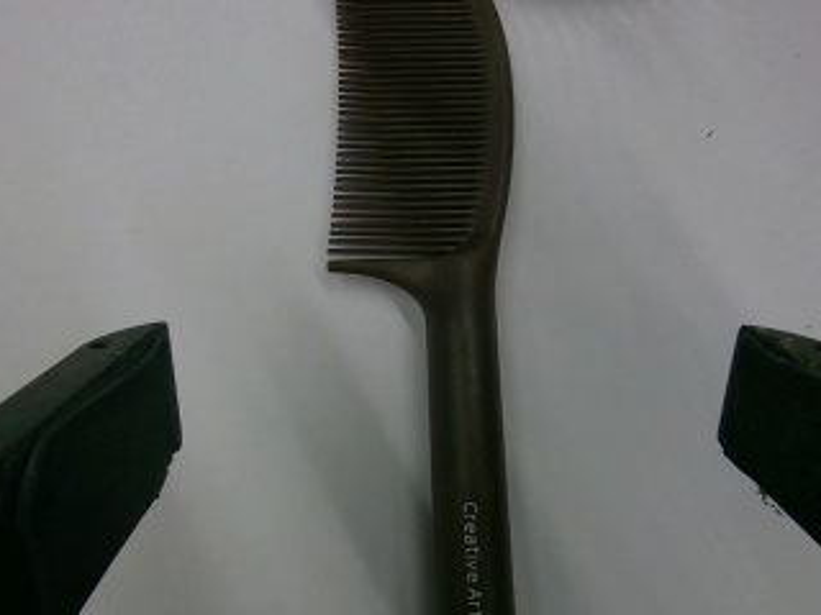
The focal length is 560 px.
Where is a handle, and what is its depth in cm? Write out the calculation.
Position in the image: (463, 339)
Edges: (431, 453), (500, 449)
Apparent size = √((500 − 431)² + (453 − 449)²) = 69 px
Real size ≈ 1.7 cm
Depth = focal length × real size / apparent size = 560 × 1.7 / 69 = 13.8 cm
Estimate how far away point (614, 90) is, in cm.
17.3
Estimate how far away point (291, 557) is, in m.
0.140
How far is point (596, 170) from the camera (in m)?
0.167
